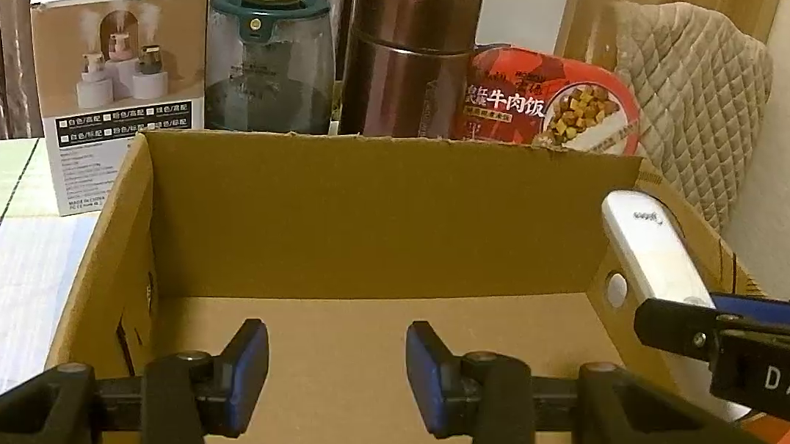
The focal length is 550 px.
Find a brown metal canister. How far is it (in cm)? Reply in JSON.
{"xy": [412, 26], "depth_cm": 42.8}
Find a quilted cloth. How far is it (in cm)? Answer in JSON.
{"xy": [702, 78], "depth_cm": 63.1}
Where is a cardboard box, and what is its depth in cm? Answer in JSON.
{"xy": [115, 22], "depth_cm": 35.2}
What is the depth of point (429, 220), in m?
0.346
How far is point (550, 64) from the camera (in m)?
0.506
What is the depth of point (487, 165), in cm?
32.7
